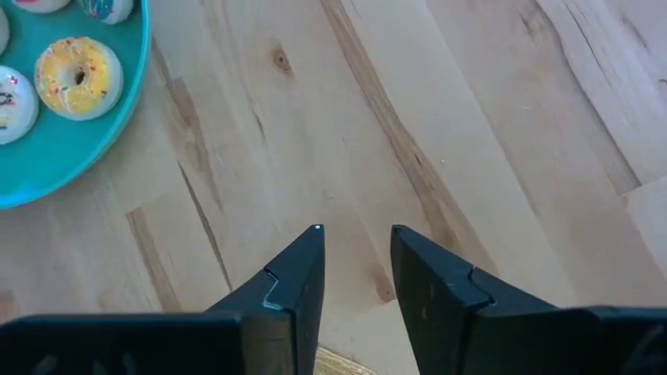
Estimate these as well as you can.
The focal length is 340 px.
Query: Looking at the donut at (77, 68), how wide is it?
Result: 4.9 cm
